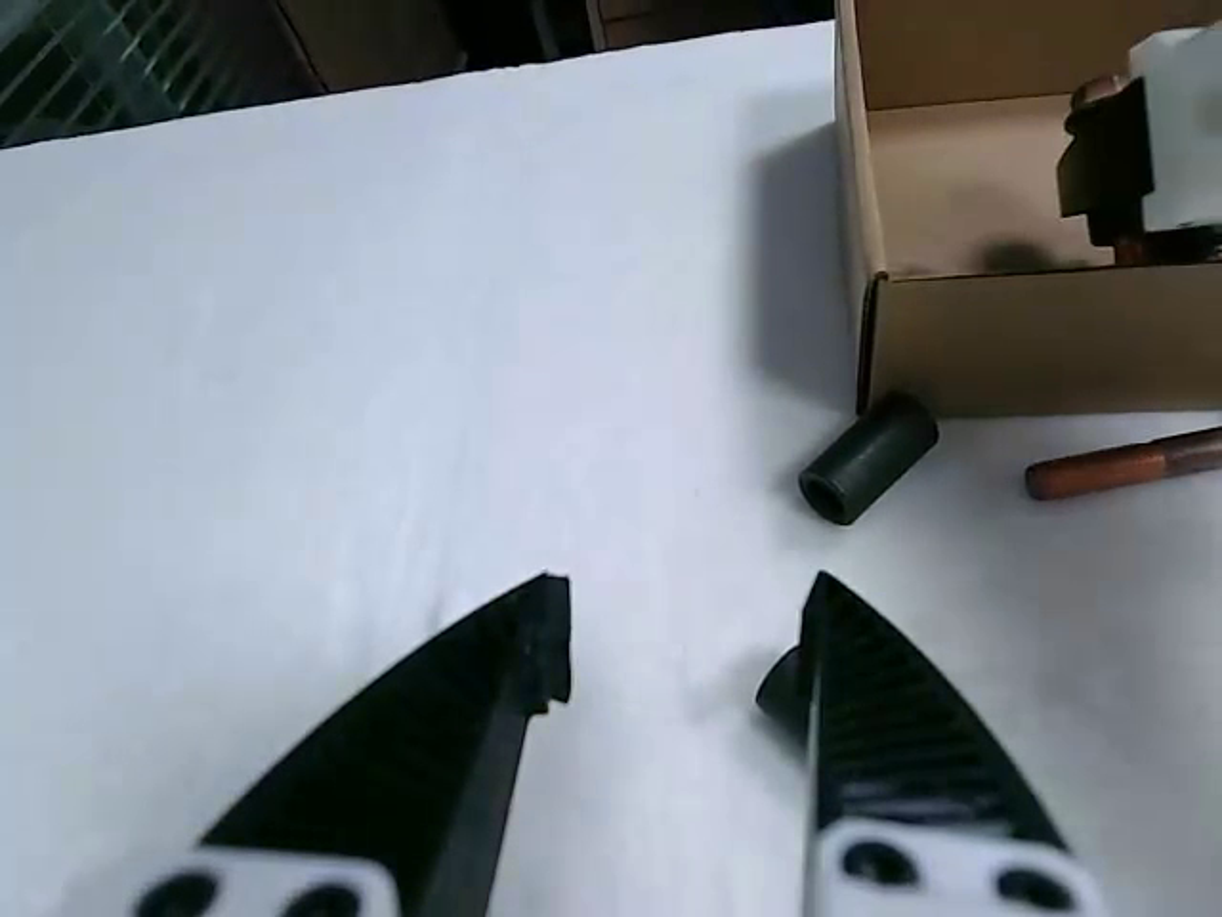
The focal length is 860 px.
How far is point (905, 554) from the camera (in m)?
0.210
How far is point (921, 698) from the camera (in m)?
0.102
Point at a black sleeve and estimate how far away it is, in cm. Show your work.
Pixel: (869, 461)
Endpoints: (813, 510), (922, 406)
Size in the image = √((922 - 813)² + (510 - 406)²) = 151 px
Actual size ≈ 3.8 cm
Distance from the camera = focal length · actual size / size in the image = 860 · 3.8 / 151 = 21.6 cm
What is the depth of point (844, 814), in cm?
8.2
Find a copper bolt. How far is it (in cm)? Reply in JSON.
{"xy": [1127, 465], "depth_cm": 20.3}
